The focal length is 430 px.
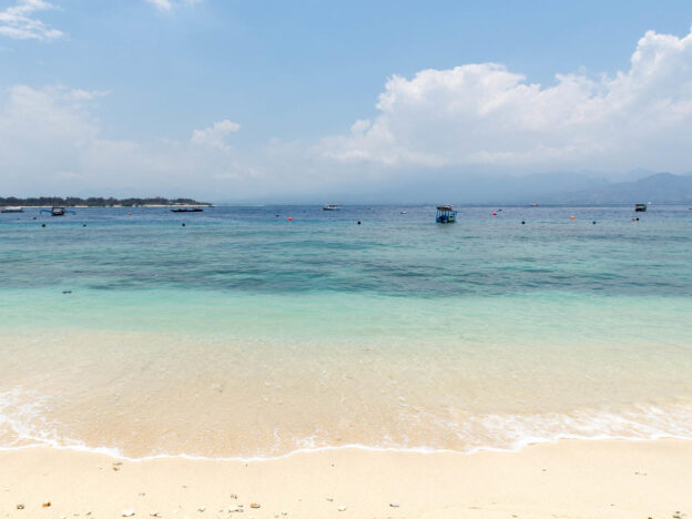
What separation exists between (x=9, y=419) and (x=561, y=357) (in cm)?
1125

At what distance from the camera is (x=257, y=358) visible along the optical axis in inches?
394

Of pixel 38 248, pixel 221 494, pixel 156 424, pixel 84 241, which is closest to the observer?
pixel 221 494

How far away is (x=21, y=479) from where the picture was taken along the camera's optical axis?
5.04 metres

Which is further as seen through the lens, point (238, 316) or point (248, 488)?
point (238, 316)

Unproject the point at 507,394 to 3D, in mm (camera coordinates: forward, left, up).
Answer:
(8915, -2820, -2432)

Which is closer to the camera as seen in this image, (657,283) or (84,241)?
(657,283)

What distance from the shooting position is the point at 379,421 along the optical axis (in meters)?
7.43

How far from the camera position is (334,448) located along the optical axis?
648 cm

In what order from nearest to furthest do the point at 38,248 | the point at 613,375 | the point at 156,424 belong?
the point at 156,424
the point at 613,375
the point at 38,248

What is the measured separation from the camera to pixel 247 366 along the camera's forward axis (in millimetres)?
9482

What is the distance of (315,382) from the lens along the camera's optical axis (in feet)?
29.1

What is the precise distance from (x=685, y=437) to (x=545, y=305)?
9336 millimetres

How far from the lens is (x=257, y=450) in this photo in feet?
20.4

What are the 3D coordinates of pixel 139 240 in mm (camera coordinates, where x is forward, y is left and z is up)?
(42654, 22042, 1941)

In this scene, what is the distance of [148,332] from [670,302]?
18.2 metres

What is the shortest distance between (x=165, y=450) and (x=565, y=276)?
21.9 metres

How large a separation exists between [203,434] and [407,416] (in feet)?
10.9

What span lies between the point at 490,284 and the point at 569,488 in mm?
15434

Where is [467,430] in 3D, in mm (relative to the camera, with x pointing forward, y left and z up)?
(7391, -1742, -2596)

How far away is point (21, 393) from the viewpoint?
7.41 m

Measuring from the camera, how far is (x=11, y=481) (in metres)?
4.97
